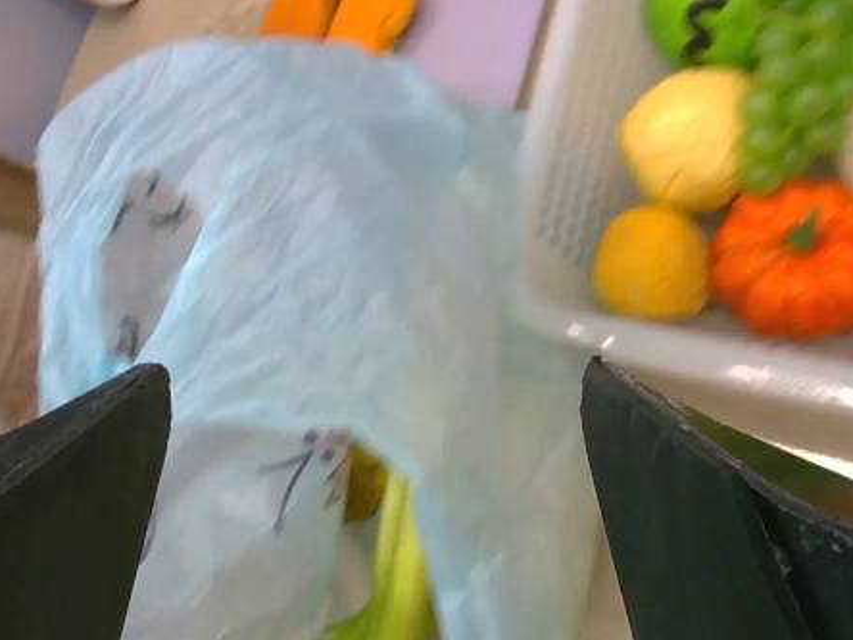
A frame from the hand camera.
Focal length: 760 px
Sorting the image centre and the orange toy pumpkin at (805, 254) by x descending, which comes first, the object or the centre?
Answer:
The object
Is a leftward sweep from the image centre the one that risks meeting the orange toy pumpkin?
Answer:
No
